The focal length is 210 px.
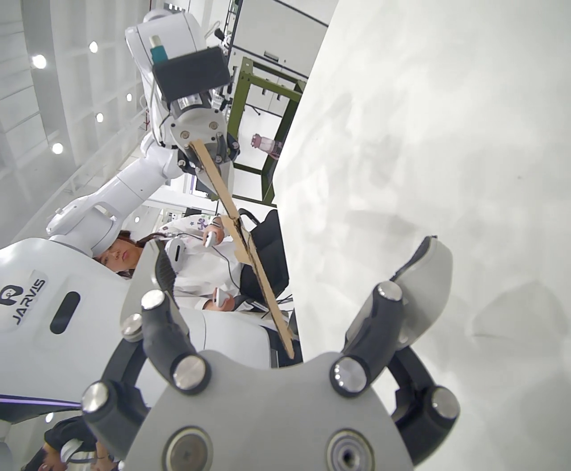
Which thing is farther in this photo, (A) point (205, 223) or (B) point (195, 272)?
(A) point (205, 223)

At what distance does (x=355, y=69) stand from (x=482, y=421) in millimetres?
468

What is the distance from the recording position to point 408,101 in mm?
247

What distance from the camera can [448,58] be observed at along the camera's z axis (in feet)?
0.663

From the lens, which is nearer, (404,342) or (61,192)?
(404,342)

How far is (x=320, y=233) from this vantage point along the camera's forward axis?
15.81 inches

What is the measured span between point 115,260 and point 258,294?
0.608 meters

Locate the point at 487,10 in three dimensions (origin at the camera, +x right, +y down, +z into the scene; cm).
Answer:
(18.6, -19.3, 16.5)

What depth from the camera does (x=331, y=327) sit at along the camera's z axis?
325mm

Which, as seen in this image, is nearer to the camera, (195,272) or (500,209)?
(500,209)

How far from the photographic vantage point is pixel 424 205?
20.9 cm

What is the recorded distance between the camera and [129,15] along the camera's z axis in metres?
4.498

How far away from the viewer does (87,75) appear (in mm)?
4029

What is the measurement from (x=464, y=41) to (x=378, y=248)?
22.5cm

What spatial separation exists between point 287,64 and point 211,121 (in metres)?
1.451

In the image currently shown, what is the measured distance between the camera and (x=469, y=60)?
181 millimetres

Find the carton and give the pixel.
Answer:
(244, 241)

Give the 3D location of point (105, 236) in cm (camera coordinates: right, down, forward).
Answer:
(-43.9, 3.2, 50.7)
